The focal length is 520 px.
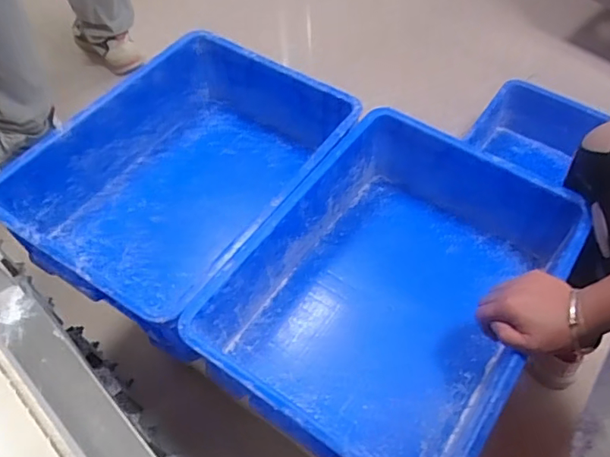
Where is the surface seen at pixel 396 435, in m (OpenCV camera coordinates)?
(0.109, 0.247, 0.602)

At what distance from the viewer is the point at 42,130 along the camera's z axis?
1154 millimetres

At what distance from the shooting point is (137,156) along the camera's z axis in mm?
859

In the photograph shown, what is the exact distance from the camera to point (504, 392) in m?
0.505

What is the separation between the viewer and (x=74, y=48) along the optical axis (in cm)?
141.8

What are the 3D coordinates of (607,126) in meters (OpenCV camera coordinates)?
(0.366, -0.124, 0.608)

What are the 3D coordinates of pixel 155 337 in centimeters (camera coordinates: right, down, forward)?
(-18.7, 13.7, 65.8)

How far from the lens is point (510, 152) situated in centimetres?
117.4

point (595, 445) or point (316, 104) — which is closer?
point (595, 445)

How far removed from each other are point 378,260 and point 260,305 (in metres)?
0.182

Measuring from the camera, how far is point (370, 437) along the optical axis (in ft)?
1.975

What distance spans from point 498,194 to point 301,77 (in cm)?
33.2

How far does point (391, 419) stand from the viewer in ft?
2.016

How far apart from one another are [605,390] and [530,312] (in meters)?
0.315

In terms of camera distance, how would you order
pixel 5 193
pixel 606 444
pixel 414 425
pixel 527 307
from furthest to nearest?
pixel 5 193, pixel 414 425, pixel 527 307, pixel 606 444

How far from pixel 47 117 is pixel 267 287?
77.1 cm

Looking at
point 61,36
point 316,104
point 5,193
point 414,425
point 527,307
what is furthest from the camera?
point 61,36

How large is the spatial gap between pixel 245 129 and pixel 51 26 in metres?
0.760

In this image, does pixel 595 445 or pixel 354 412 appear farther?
pixel 354 412

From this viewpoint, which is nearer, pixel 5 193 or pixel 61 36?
pixel 5 193

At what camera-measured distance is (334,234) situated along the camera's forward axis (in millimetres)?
766

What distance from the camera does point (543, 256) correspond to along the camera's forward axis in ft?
2.364

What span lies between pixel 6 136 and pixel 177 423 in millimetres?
727
